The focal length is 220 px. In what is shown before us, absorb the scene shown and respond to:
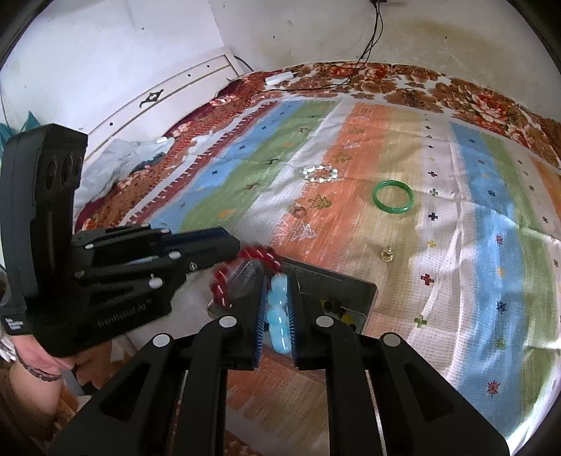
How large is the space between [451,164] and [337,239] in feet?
1.053

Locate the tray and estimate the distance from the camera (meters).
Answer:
(350, 291), 0.180 meters

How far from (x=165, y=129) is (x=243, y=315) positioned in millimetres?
1032

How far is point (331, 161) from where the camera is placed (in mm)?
417

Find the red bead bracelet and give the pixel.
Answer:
[252, 256]

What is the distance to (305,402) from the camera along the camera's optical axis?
16.3 centimetres

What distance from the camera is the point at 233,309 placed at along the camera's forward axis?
3.48 inches

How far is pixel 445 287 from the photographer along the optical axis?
0.206m

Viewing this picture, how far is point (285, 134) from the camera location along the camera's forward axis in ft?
1.744

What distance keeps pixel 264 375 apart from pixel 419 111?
0.771m

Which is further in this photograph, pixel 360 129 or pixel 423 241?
pixel 360 129

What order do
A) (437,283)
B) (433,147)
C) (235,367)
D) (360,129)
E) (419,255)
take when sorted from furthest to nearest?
(360,129) → (433,147) → (419,255) → (437,283) → (235,367)

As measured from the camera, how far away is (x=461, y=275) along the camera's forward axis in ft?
0.681

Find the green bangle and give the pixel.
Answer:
(392,196)

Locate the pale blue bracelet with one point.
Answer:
(278,316)

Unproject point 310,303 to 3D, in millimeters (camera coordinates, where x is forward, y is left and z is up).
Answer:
(92, -14, -33)

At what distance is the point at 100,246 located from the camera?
0.108 m

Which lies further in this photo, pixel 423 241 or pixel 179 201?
pixel 179 201

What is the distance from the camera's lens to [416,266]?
0.777 feet

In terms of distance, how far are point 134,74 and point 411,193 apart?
1172 millimetres

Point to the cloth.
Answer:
[491,246]

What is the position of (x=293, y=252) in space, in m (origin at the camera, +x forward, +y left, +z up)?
(0.302, -0.020, -0.032)
